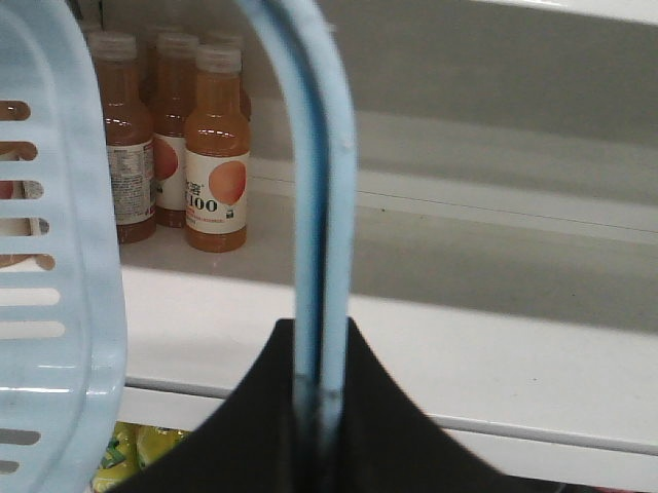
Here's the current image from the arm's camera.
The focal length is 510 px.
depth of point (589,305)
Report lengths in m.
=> 0.525 m
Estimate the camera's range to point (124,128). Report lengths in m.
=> 0.503 m
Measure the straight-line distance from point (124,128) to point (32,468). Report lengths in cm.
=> 35.9 cm
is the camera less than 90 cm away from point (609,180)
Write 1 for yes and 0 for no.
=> 1
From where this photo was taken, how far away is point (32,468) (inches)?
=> 8.4 in
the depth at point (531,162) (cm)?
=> 62.2 cm
